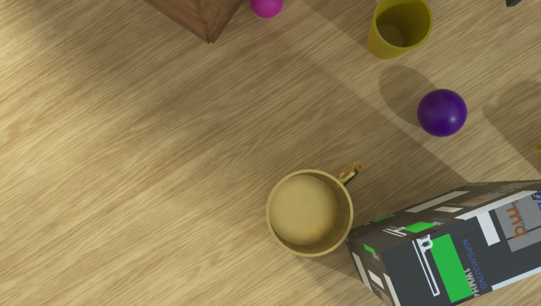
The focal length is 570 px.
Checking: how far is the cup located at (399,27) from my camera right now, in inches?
About 27.6 inches from the camera.
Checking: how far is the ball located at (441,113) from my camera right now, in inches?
About 25.5 inches from the camera.
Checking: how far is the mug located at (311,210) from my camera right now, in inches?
About 27.1 inches from the camera.
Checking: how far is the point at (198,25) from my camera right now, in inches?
About 25.1 inches from the camera.
